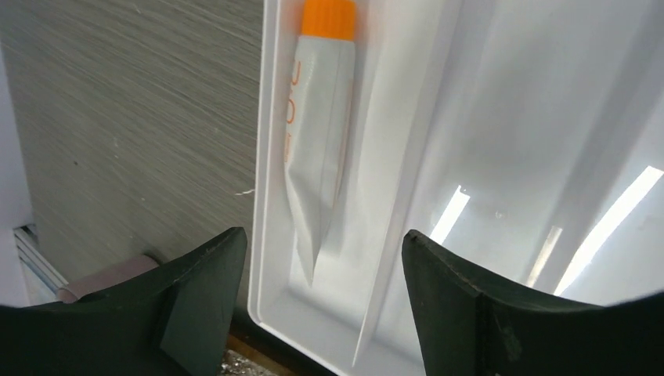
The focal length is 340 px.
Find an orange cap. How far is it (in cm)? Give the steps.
Position in the image: (328, 17)
Edge pixels: (303, 15), (354, 20)
Apparent size = sqrt((354 - 303)^2 + (20 - 15)^2) = 51 px
Physical size ≈ 2.6 cm
Distance from the camera = focal length * physical size / apparent size = 340 * 2.6 / 51 = 17.3 cm
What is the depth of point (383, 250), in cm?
22.2
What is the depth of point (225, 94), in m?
0.26
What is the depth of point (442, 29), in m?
0.17
